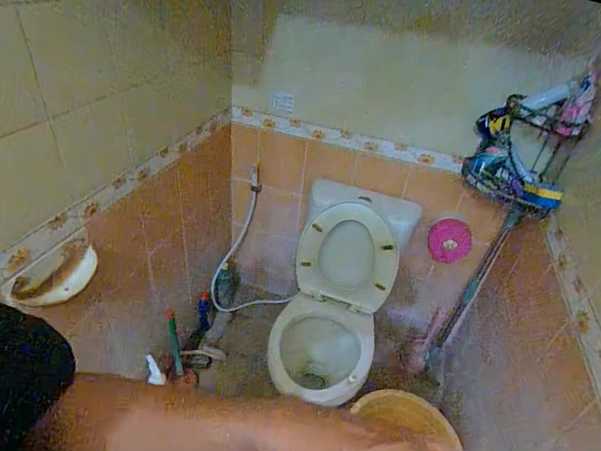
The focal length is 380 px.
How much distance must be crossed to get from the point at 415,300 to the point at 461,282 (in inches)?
8.61

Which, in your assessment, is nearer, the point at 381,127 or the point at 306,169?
the point at 381,127

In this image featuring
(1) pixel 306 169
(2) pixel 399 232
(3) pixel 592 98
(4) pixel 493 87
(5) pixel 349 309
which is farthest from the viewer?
(1) pixel 306 169

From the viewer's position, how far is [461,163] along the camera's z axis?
4.383ft

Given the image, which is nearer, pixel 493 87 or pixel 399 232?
pixel 493 87

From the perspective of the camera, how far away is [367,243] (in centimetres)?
132.2

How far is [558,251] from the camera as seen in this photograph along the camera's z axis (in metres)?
1.091

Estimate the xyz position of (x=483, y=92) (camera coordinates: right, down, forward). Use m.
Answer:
(0.537, -0.389, 1.131)

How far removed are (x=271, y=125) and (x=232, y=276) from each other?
712mm

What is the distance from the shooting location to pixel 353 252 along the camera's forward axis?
1350 millimetres

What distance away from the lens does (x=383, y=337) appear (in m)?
1.793

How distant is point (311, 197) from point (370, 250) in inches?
11.32

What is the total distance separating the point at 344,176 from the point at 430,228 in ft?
1.300

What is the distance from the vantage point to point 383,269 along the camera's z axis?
1.326m

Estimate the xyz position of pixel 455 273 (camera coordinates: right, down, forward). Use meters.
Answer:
(0.633, 0.198, 1.567)

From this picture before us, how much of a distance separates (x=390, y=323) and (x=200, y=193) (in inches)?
44.96

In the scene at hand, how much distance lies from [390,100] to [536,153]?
48.4 cm

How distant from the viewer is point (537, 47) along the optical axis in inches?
39.60

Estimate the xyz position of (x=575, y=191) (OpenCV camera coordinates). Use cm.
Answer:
(74.5, -9.1, 104.8)

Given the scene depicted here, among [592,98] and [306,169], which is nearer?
[592,98]

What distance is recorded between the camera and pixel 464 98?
3.784ft

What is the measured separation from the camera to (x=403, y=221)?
1287 mm

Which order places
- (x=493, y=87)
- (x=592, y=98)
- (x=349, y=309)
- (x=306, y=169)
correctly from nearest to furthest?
1. (x=592, y=98)
2. (x=493, y=87)
3. (x=349, y=309)
4. (x=306, y=169)
